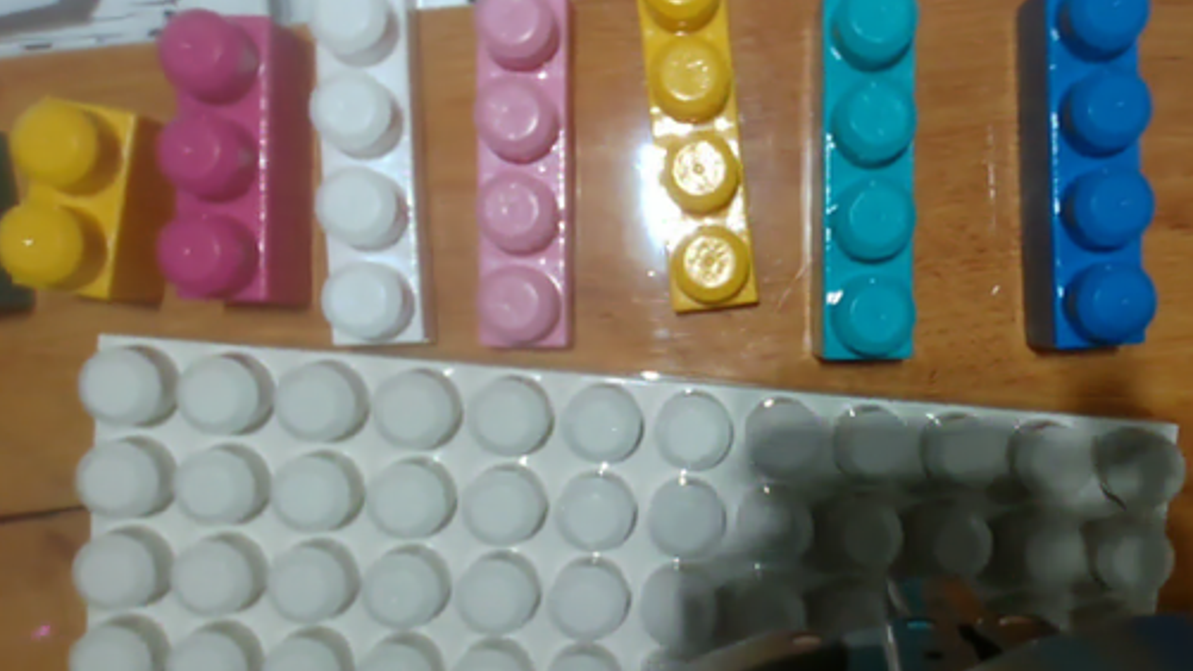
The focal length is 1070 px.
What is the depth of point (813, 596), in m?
0.390
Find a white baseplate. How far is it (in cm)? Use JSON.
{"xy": [956, 472], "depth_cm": 37.8}
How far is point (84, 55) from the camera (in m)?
0.392
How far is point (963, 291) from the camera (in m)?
0.409
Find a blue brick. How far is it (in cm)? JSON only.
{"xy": [1087, 193], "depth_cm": 35.5}
